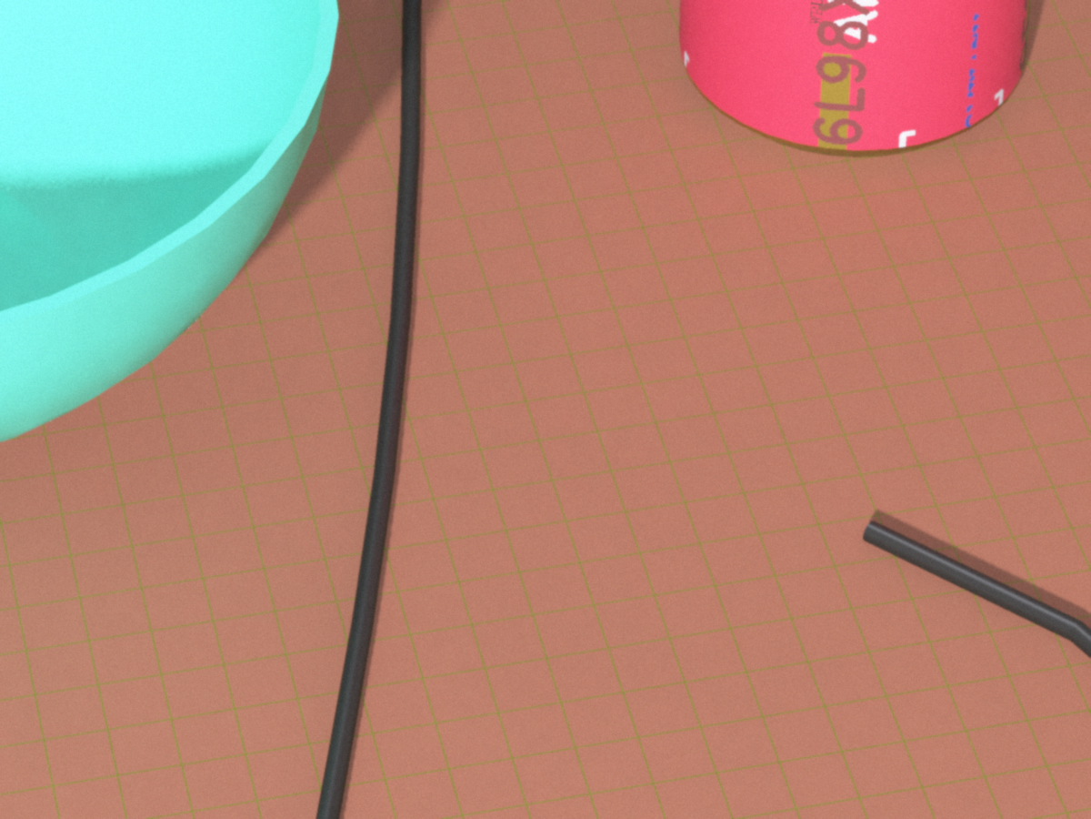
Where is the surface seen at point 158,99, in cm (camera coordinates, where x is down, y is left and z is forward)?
(-5.7, 7.1, 81.9)

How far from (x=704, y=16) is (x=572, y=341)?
0.07m

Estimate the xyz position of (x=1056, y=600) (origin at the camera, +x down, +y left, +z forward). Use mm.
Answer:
(32, -85, 749)

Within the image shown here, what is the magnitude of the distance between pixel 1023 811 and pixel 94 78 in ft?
0.77

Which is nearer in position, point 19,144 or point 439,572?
point 439,572

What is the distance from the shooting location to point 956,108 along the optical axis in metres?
0.83

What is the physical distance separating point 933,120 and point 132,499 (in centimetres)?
17.0

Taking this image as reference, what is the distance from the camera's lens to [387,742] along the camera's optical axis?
28.53 inches

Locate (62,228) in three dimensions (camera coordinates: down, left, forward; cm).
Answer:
(-3.3, 8.8, 81.4)

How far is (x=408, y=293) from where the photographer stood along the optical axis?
802 millimetres

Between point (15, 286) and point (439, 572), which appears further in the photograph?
point (15, 286)

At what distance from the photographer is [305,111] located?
745 mm

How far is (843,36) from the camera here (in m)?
0.81

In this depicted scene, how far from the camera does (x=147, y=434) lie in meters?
0.78

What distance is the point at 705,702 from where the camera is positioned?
0.73m

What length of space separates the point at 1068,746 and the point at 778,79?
0.519 ft

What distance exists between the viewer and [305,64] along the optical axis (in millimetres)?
777

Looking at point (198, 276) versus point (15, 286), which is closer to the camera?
point (198, 276)

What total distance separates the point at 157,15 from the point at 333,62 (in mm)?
47

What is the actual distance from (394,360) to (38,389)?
83 mm

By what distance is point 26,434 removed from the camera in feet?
2.56
